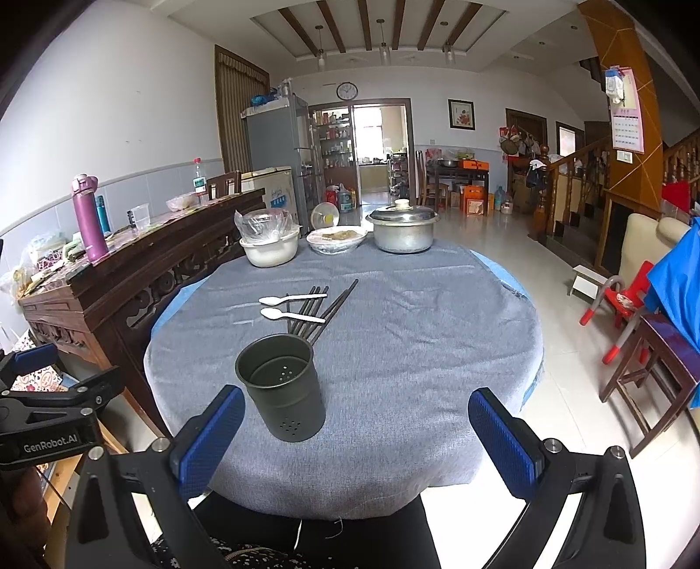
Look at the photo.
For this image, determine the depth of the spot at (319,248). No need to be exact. The camera is 79 centimetres from the spot at (319,248).
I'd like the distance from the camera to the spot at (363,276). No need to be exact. I'd say 64 centimetres.
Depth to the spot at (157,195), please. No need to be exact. It's about 144 centimetres away.
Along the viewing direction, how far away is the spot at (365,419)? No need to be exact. Roughly 30 centimetres from the viewpoint.
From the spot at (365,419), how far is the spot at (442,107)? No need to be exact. approx 513 centimetres
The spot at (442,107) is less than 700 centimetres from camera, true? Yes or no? Yes.
